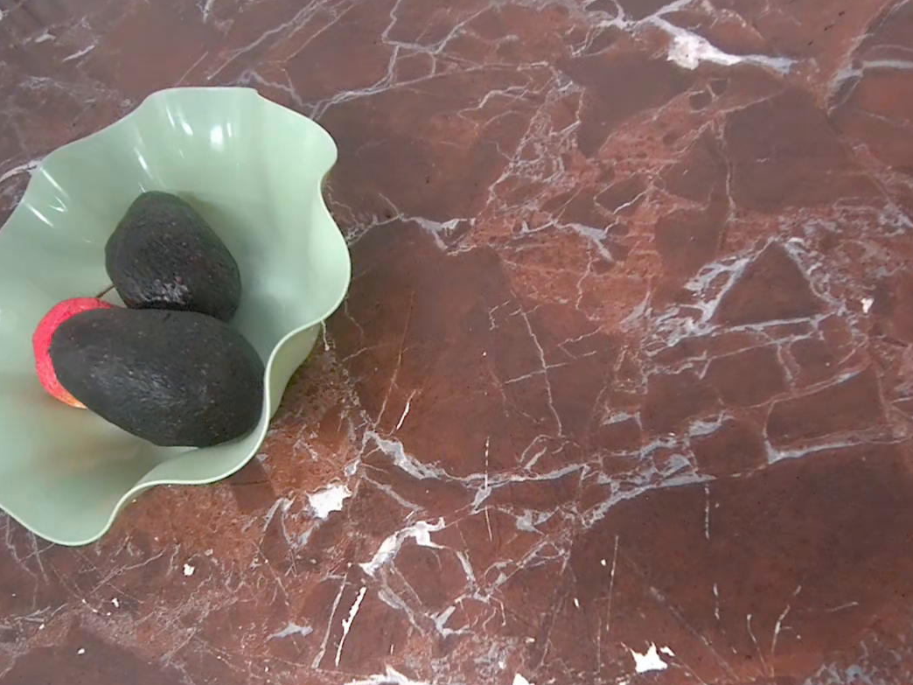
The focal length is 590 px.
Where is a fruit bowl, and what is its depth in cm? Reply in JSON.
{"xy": [213, 145], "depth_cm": 33.1}
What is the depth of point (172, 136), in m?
0.333
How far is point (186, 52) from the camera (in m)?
0.450
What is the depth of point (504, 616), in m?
0.245
